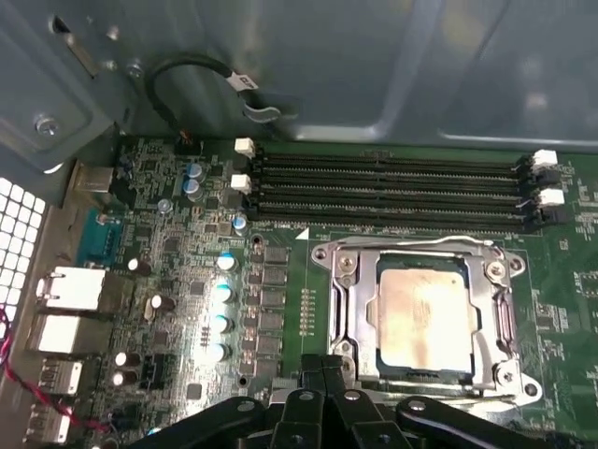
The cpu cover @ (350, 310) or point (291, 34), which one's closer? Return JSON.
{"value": "point (291, 34)"}
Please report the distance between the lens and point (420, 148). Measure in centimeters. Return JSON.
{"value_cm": 19.8}
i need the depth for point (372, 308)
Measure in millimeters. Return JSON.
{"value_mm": 167}
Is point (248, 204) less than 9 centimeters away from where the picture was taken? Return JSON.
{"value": false}
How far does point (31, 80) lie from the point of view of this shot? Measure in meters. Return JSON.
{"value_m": 0.117}
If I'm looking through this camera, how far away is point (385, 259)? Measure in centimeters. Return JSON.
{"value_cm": 17.7}
